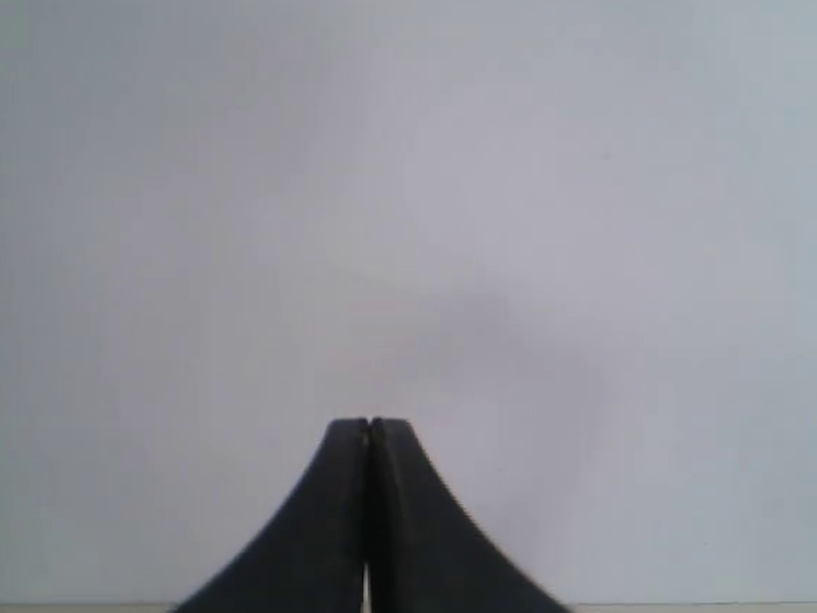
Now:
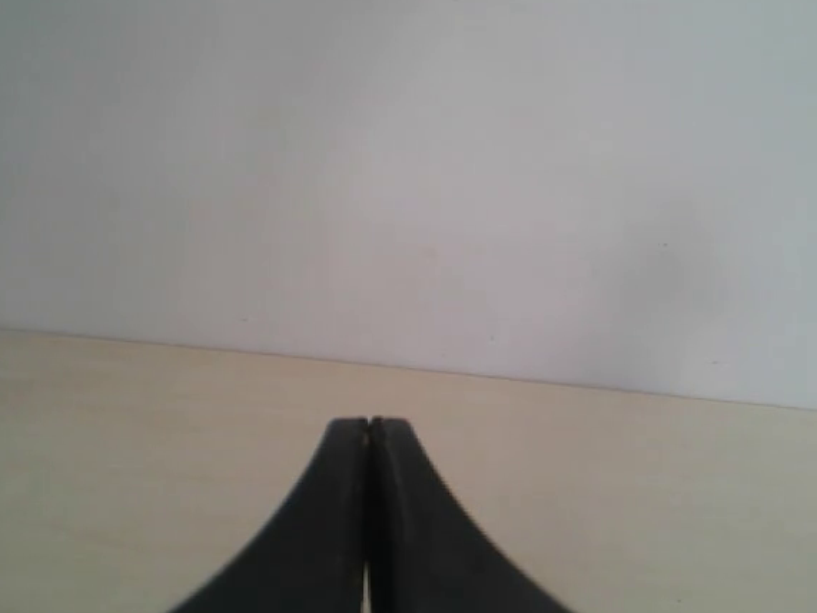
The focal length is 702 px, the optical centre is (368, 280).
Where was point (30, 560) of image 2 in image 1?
out of view
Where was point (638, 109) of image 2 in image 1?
[472, 361]
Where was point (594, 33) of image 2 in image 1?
[429, 304]
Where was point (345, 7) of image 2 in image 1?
[215, 291]
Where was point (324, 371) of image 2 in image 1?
out of view
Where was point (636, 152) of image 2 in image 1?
[473, 396]
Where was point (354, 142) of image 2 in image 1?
[225, 402]
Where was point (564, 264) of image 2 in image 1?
hidden
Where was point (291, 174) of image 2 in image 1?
[165, 434]
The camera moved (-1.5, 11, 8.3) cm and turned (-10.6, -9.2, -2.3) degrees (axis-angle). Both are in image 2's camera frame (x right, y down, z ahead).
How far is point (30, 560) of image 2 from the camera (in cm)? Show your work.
In image 1: out of view, so can't triangulate
Depth by eye ≈ 41.3 cm
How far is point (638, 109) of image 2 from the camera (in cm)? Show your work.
In image 1: (472, 361)
Lens distortion: small
Corrected for the turn = (472, 361) rotated by (10.6, 9.2, 2.3) degrees = (590, 238)
Disparity in y = 238 − 109 = 129 px
Pixels from centre = 238 − 280 = -42 px
Depth = (focal length × move down − pixels from centre × move ahead) / disparity = (702 × 11 − (-42) × 8.3) / 129 = (7722 − (-348.6)) / 129 = 8070.6 / 129 = 62.6 cm
